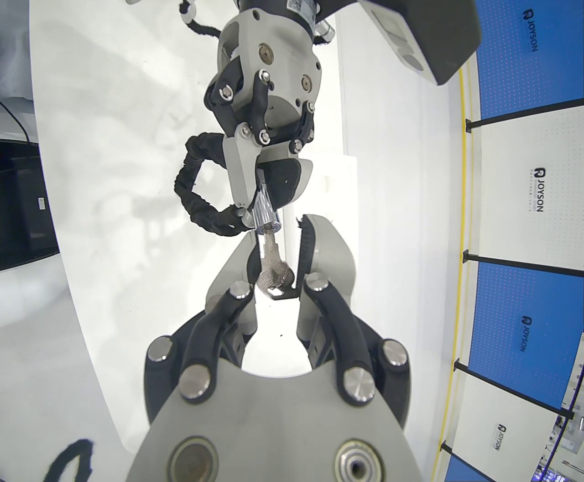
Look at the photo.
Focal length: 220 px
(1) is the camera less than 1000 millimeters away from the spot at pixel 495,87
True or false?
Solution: False
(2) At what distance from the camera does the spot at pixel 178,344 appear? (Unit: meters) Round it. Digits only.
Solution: 0.07
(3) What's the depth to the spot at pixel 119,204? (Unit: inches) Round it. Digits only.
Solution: 14
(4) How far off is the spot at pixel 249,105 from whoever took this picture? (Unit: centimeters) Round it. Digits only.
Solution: 14
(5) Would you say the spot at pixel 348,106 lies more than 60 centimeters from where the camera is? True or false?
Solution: True
